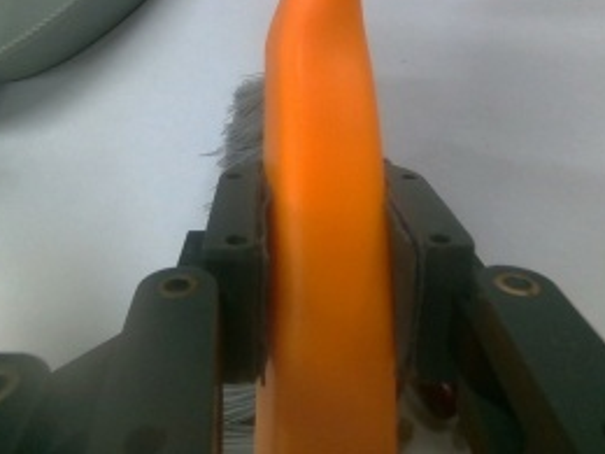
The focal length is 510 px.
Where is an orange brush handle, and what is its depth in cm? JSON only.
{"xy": [326, 396], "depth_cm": 7.3}
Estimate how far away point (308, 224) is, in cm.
8.2
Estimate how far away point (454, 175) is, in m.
0.14
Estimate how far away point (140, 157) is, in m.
0.20
